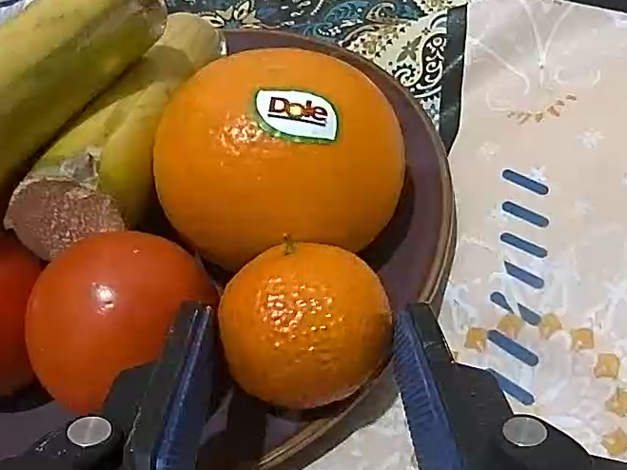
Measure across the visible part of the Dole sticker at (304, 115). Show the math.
True size ≈ 1.9 cm
Edges: (255, 112), (337, 117)
Apparent size = √((337 − 255)² + (117 − 112)²) = 82 px
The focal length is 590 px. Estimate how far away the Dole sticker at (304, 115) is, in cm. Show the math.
Depth = focal length × true size / apparent size = 590 × 1.9 / 82 = 13.7 cm
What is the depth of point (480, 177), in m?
0.169
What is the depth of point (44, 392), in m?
0.149
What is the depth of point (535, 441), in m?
0.074
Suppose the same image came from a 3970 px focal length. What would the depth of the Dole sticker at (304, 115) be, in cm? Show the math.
Depth = focal length × true size / apparent size = 3970 × 1.9 / 82 = 92.0 cm
